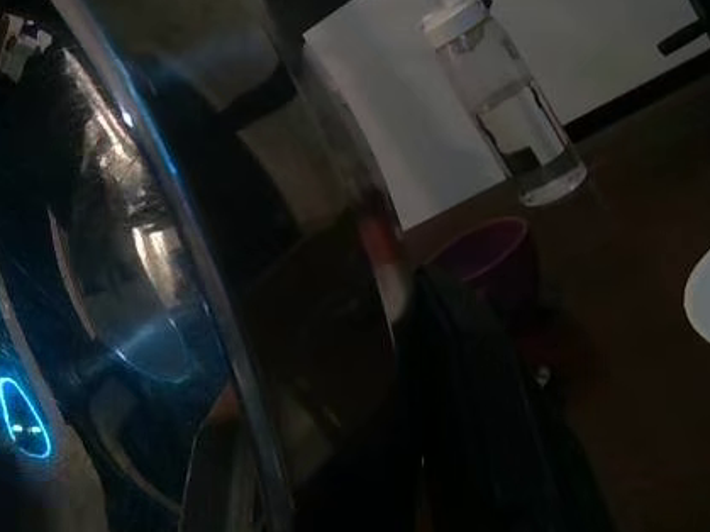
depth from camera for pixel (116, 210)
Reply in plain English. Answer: Along the camera's viewing axis, pixel (116, 210) is 156 mm out.
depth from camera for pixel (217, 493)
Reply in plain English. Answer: Along the camera's viewing axis, pixel (217, 493) is 68 mm out.
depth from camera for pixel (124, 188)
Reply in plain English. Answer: Along the camera's viewing axis, pixel (124, 188) is 152 mm out.
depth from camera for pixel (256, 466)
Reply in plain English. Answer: Along the camera's viewing axis, pixel (256, 466) is 66 mm out.
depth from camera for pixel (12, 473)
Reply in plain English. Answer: Along the camera's viewing axis, pixel (12, 473) is 182 mm out.
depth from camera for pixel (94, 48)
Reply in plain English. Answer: Along the camera's viewing axis, pixel (94, 48) is 59 mm out.
